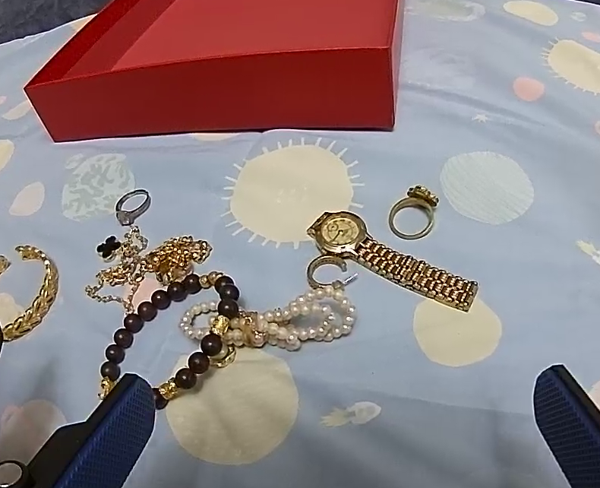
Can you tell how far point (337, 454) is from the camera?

14.7 cm

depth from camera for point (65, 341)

19.3 cm

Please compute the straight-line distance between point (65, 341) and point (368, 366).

13.6 cm

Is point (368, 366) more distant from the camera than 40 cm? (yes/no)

no

